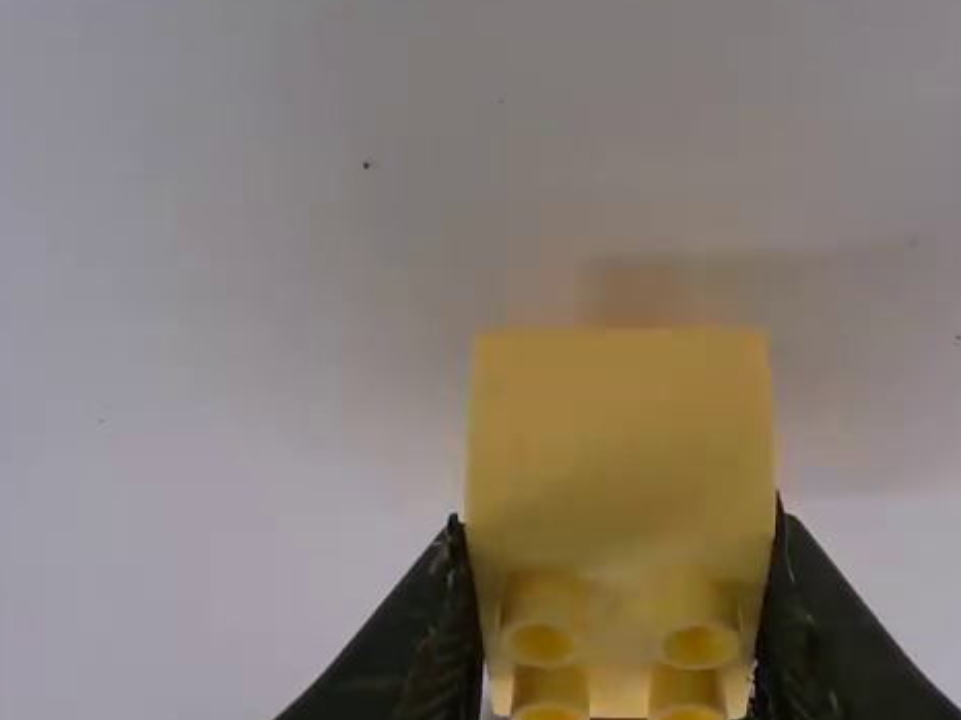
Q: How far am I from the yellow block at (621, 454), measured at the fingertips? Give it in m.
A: Distance is 0.019 meters.
